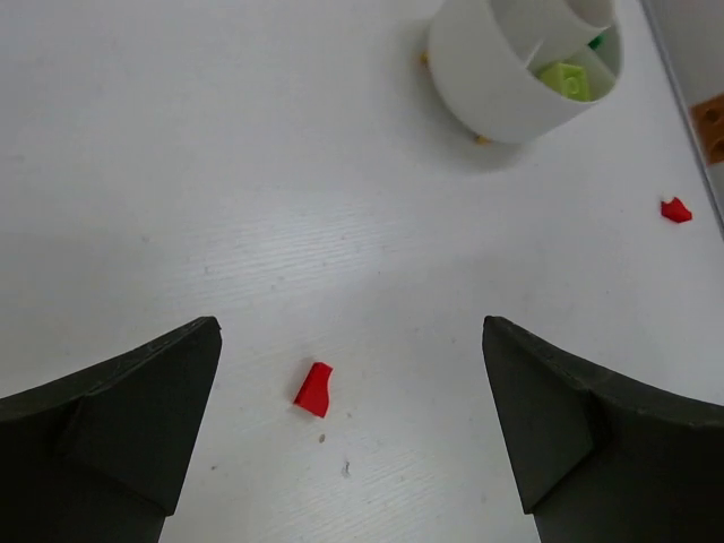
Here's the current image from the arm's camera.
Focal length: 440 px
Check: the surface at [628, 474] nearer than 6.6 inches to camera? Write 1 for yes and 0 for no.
1
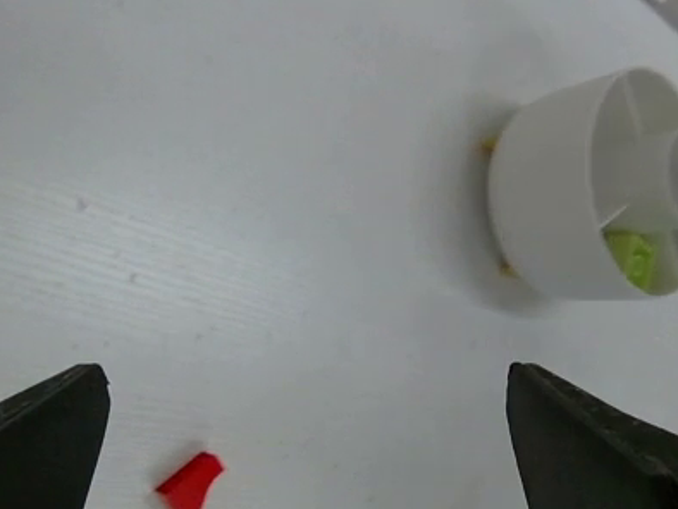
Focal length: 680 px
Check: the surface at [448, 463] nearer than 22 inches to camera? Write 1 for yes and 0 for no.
1
